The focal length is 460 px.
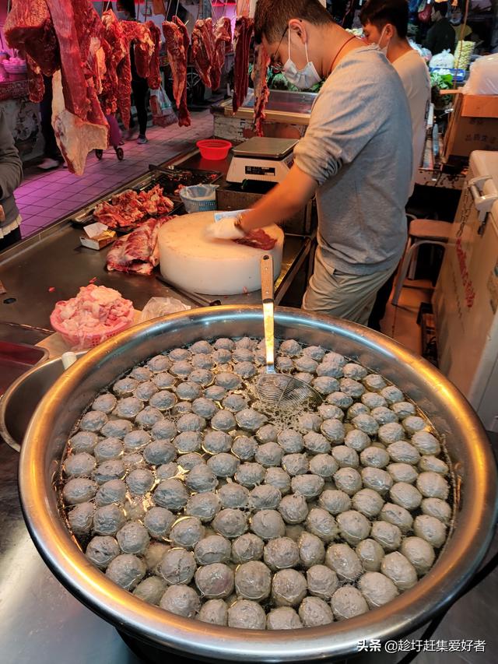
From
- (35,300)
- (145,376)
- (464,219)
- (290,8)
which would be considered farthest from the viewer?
(464,219)

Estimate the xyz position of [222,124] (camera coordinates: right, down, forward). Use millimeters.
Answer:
(-269, -2085, 4621)

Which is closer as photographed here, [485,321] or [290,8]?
[290,8]

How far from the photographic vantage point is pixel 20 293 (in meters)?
2.33

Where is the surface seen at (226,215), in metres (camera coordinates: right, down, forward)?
(-0.12, -0.61, 2.41)

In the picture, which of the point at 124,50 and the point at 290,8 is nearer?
the point at 290,8

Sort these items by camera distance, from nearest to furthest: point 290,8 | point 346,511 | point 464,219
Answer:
point 346,511, point 290,8, point 464,219

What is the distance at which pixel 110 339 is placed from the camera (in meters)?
1.38

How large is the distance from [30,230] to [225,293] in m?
4.20

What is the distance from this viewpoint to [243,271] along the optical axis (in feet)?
7.49

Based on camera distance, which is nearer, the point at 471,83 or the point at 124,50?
the point at 124,50

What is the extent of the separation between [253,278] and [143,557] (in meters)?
1.58

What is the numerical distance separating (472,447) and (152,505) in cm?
74

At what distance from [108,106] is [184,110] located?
0.90 metres

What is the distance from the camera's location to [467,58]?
7336 mm

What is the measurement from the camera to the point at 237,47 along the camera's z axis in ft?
11.4

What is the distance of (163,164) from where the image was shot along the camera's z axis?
390 cm

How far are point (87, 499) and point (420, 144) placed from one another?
3.01 m

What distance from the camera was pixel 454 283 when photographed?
324 cm

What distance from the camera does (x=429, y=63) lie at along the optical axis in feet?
22.8

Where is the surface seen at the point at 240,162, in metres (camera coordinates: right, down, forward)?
(-0.05, -1.04, 2.83)

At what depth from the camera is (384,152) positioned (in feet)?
5.94

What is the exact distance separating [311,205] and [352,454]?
200 centimetres
